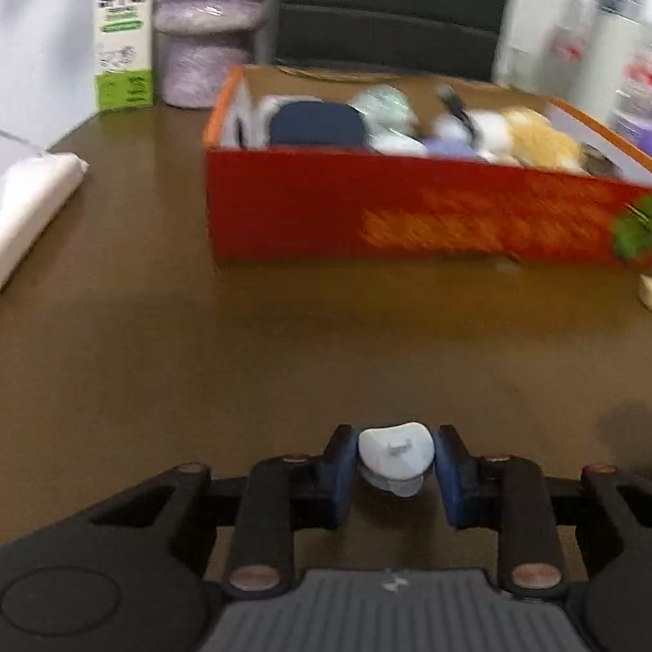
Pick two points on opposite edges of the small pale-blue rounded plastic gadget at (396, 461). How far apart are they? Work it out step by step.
Real span: about 2.2 cm
Opposite edges: (395, 426), (399, 497)
Span in pixels = sqrt((399 - 395)^2 + (497 - 426)^2) = 71 px
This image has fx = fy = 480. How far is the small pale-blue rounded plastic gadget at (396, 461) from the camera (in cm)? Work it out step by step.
Depth = focal length * real span / span in pixels = 480 * 2.2 / 71 = 14.9 cm
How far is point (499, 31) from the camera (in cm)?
45.8
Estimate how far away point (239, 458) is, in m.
0.167
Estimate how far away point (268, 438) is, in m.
0.177
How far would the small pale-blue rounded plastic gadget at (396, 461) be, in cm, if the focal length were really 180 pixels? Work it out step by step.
Depth = focal length * real span / span in pixels = 180 * 2.2 / 71 = 5.6 cm
